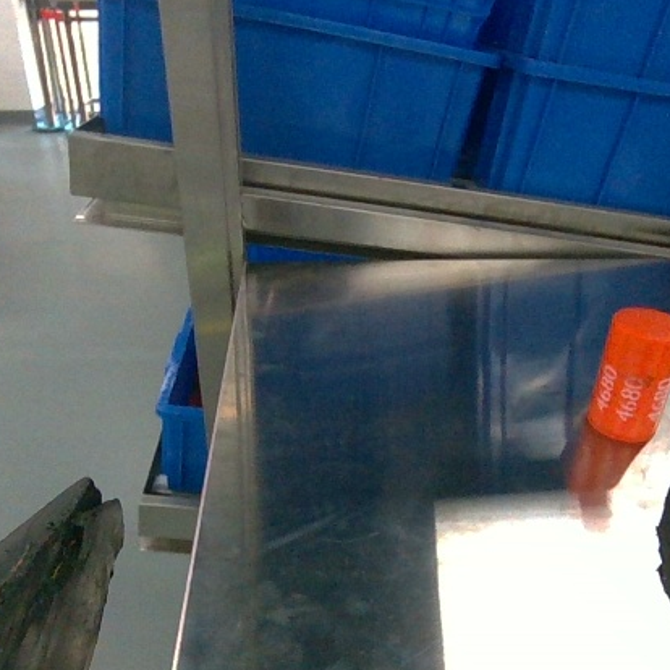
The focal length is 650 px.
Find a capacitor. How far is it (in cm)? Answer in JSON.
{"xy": [638, 374], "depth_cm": 42.6}
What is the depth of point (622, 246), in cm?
77.6
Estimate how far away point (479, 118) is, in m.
0.853
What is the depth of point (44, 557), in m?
0.081
